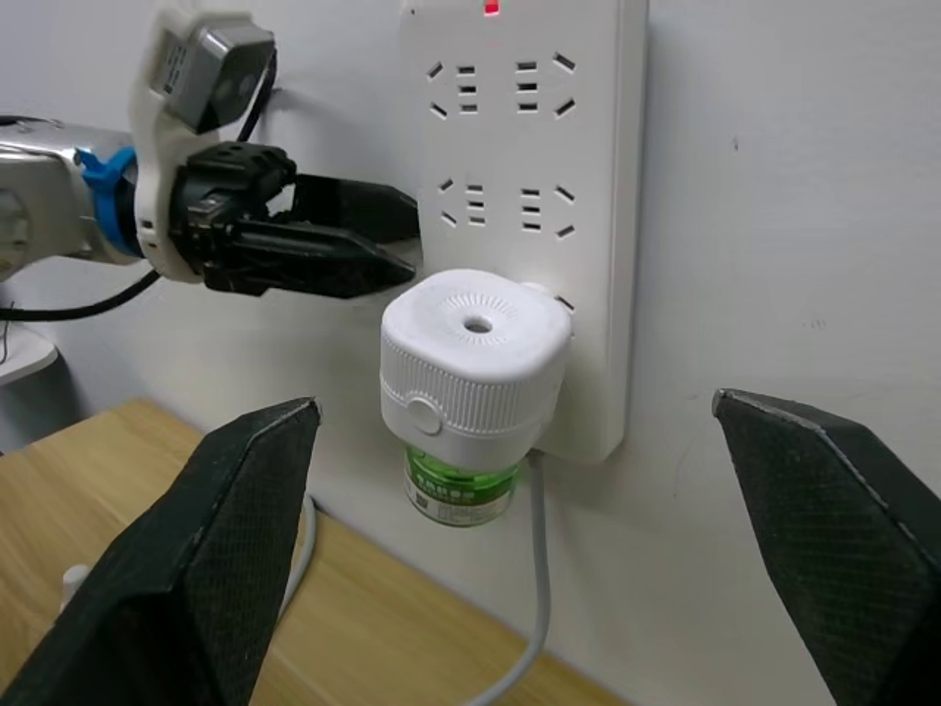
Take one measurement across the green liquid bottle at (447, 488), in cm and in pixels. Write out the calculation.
Real size ≈ 4.2 cm
Endpoints: (406, 482), (510, 498)
Size in pixels = √((510 − 406)² + (498 − 482)²) = 105 px
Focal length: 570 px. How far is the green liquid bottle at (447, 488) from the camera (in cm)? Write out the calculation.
Distance from the camera = focal length × real size / size in pixels = 570 × 4.2 / 105 = 22.8 cm
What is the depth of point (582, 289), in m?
0.23
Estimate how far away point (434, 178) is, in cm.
23.9
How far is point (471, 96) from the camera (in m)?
0.21
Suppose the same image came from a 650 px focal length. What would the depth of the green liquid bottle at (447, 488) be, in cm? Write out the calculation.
Distance from the camera = focal length × real size / size in pixels = 650 × 4.2 / 105 = 26.0 cm
